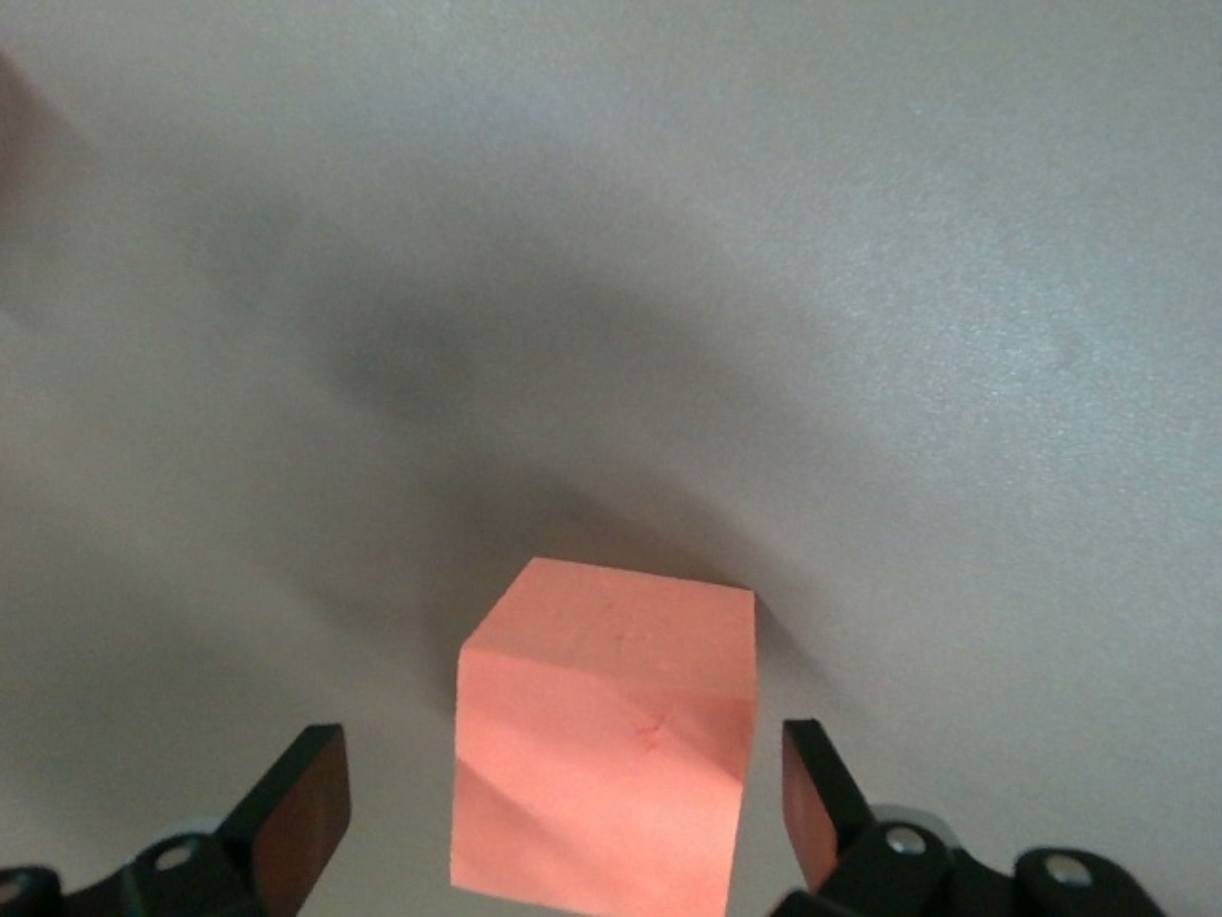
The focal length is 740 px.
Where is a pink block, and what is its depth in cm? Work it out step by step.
Location: (608, 679)
Edges: (456, 720), (747, 763)
Apparent span = √((747 − 456)² + (763 − 720)²) = 294 px
True span ≈ 6.1 cm
Depth = focal length × true span / apparent span = 740 × 6.1 / 294 = 15.4 cm
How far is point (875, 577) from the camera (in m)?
0.19
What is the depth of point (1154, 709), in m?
0.18
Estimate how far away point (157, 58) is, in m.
0.20
